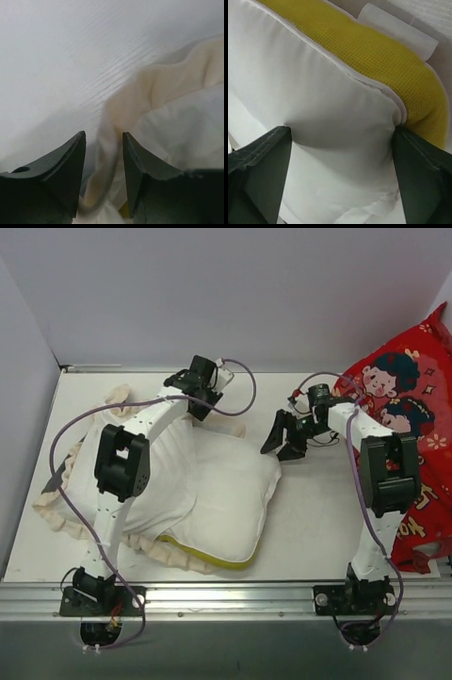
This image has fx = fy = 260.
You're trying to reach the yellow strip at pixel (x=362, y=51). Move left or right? Looks like right.
